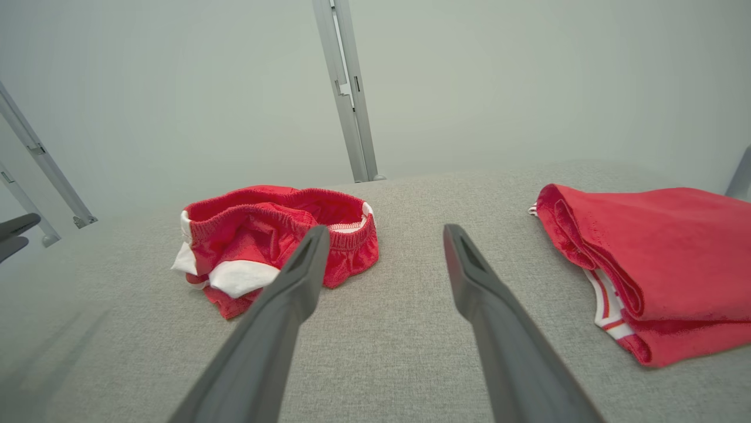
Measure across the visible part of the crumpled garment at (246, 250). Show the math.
Physical span ≈ 19.4 cm
Edge pixels: (178, 271), (372, 212)
Span in pixels = √((372 - 178)² + (271 - 212)²) = 203 px
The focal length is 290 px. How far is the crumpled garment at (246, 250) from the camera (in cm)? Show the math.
Distance from the camera = focal length · physical span / span in pixels = 290 · 19.4 / 203 = 27.7 cm
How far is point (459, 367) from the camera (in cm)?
19.8
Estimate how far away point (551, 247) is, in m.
0.277
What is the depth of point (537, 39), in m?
0.614
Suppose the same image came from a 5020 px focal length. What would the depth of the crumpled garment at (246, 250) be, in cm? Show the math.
Distance from the camera = focal length · physical span / span in pixels = 5020 · 19.4 / 203 = 479.7 cm
